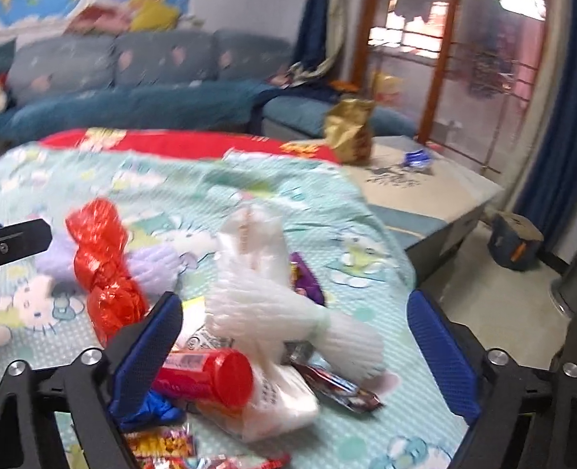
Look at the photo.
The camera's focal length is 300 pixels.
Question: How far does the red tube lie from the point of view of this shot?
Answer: 14 centimetres

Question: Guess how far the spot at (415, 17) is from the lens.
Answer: 193 centimetres

